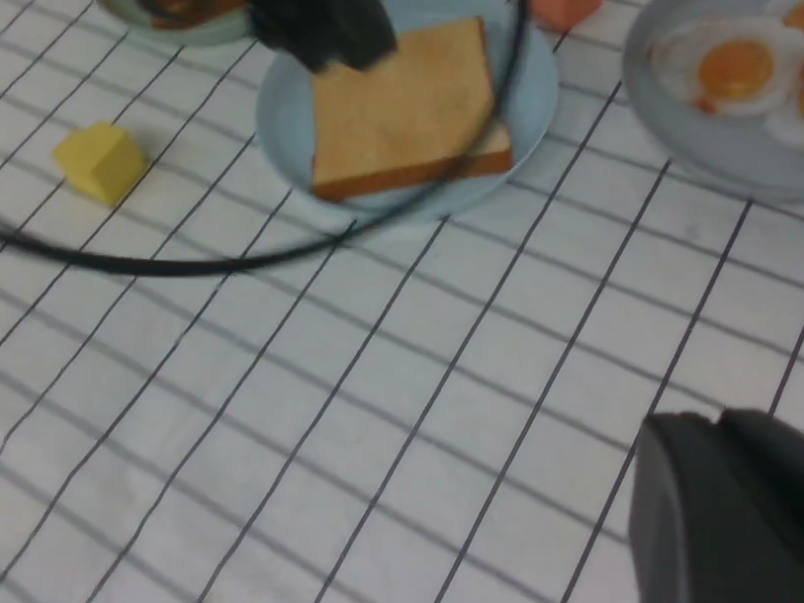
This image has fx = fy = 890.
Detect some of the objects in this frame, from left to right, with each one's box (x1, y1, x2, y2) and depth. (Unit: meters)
1. yellow block: [52, 123, 146, 207], 0.547 m
2. bread slice: [312, 18, 512, 201], 0.531 m

